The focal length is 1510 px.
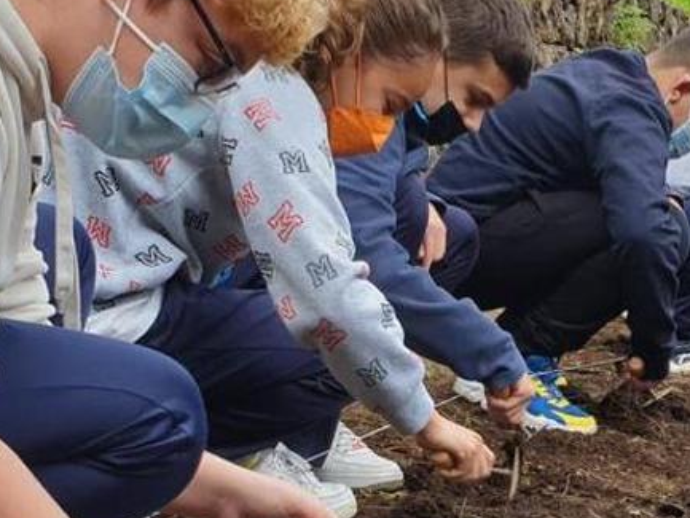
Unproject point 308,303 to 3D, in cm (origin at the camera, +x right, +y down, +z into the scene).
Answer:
(-7, 9, 291)

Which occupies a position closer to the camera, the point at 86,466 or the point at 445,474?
the point at 86,466

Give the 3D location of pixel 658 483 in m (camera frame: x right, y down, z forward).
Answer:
(0.80, 0.57, 3.85)

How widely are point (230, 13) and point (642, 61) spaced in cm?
320

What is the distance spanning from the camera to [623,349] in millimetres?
6024

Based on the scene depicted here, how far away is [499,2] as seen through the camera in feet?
14.2

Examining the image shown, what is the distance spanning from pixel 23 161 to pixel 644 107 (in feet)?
10.8

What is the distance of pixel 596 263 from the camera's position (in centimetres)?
492

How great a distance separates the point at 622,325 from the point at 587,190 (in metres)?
1.86

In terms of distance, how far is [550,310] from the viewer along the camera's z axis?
5014mm

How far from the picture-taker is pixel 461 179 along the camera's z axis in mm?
5270

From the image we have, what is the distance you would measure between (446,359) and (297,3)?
1.51 m

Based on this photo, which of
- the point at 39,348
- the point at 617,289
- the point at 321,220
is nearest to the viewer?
the point at 39,348

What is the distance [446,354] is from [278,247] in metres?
0.78

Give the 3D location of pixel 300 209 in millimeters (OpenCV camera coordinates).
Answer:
(-84, -94, 2872)

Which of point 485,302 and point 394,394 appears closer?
point 394,394

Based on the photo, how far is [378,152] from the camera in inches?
145

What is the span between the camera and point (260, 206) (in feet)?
9.45

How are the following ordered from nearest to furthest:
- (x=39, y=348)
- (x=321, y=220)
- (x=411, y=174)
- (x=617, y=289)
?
1. (x=39, y=348)
2. (x=321, y=220)
3. (x=411, y=174)
4. (x=617, y=289)

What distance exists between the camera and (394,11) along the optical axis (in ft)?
11.3

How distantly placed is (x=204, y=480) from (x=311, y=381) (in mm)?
975

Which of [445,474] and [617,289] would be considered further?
[617,289]

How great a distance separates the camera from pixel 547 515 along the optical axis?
10.9ft
